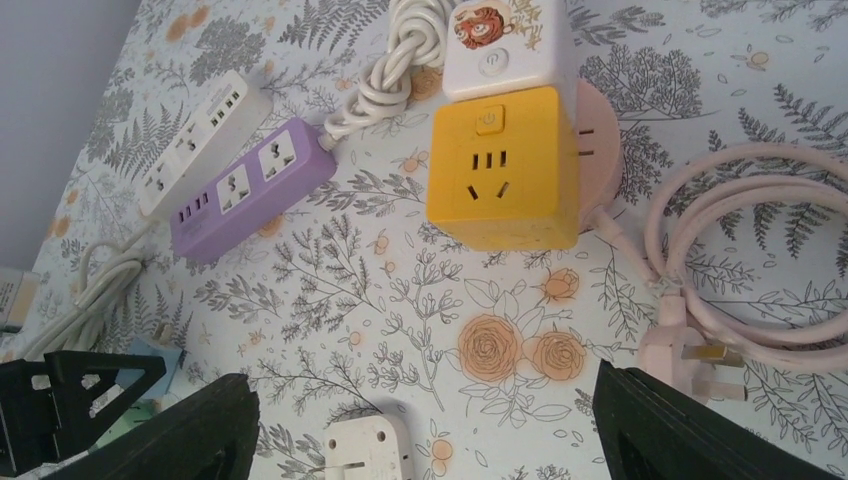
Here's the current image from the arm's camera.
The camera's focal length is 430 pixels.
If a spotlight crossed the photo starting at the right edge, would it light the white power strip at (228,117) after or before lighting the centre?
after
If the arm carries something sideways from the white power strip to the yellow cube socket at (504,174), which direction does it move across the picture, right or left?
right
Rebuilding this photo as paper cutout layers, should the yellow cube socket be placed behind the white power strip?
no
